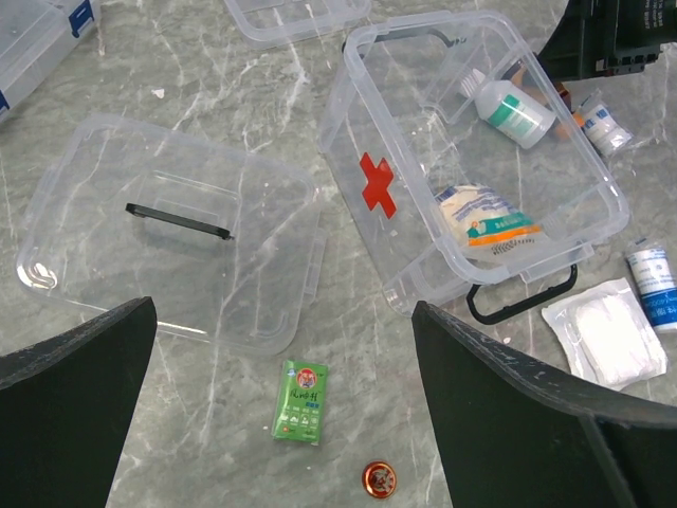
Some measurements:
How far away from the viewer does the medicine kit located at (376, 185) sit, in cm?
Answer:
36.7 cm.
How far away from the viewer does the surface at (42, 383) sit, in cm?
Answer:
8.1 cm.
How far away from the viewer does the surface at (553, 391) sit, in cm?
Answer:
8.1 cm.
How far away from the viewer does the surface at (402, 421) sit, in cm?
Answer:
37.7 cm.
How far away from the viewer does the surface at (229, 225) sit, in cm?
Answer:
39.3 cm.
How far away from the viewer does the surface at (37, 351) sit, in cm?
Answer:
9.3 cm.
